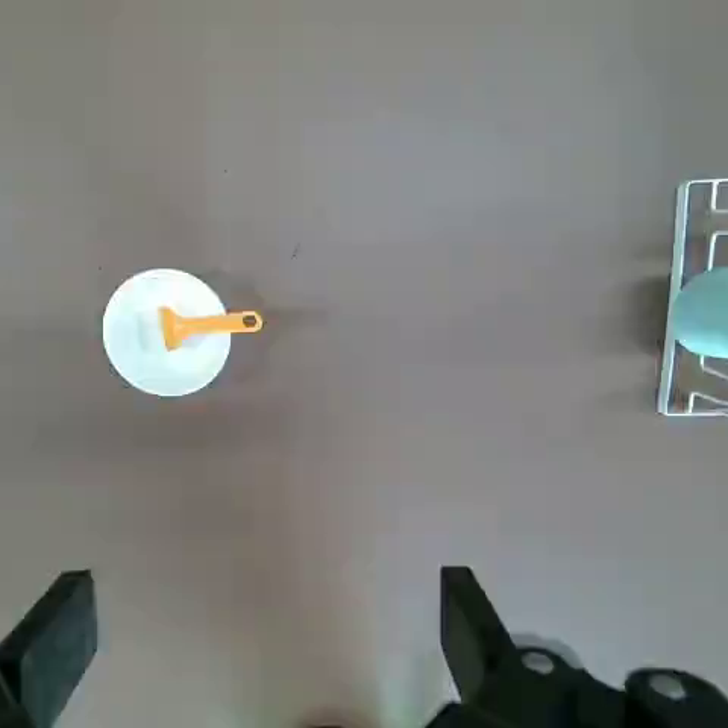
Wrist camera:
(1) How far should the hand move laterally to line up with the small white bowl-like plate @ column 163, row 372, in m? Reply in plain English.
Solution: The lateral offset of the small white bowl-like plate @ column 163, row 372 from the gripper fingertips is 0.133 m left.
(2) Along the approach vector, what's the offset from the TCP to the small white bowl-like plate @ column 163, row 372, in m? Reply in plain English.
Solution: The approach depth from the fingertips to the small white bowl-like plate @ column 163, row 372 is about 0.425 m.
